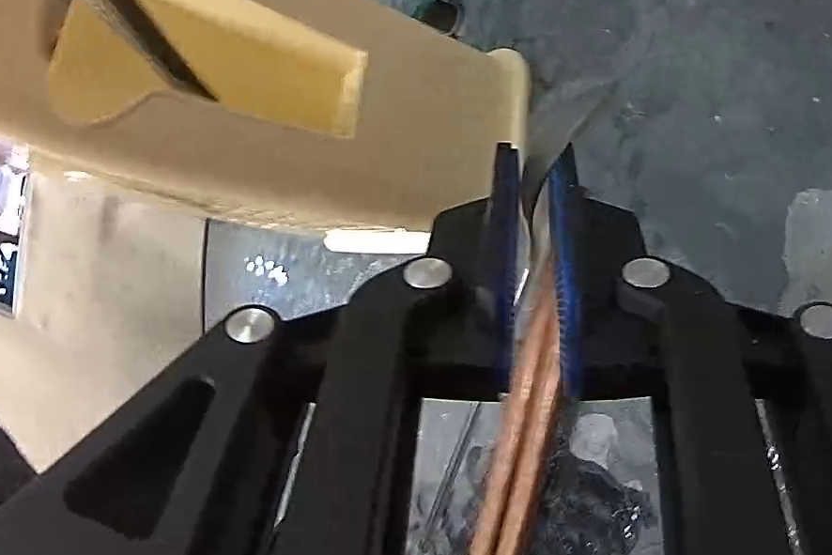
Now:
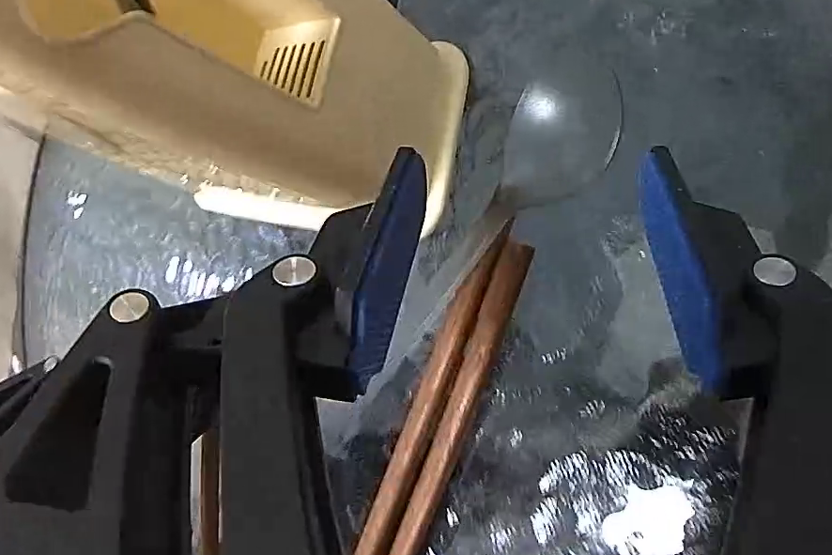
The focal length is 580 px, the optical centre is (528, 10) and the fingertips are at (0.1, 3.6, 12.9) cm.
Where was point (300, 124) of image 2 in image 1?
[337, 155]
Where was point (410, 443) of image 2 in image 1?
[506, 454]
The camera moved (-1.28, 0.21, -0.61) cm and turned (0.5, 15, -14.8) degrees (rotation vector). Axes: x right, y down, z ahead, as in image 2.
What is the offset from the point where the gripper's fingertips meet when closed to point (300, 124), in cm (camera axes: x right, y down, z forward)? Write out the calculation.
Match in image 1: (337, 155)
Lens distortion: too large to triangulate
Depth ≈ 12.3 cm
Right of the camera ≈ -5.2 cm
Down from the camera ≈ 2.6 cm
Offset = (right, down, depth) - fingertips = (-5.2, 2.6, 12.3) - (0.1, 3.6, 12.9) = (-5.3, -1.0, -0.6) cm
If I closed now, would that point be between the fingertips? no
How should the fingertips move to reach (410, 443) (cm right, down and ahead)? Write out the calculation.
Match in image 1: (506, 454)
Lens distortion: too large to triangulate
Depth ≈ 12.1 cm
Right of the camera ≈ -3.2 cm
Down from the camera ≈ 11.6 cm
Offset = (right, down, depth) - fingertips = (-3.2, 11.6, 12.1) - (0.1, 3.6, 12.9) = (-3.3, 8.0, -0.8) cm
If I closed now, would that point be between the fingertips? no
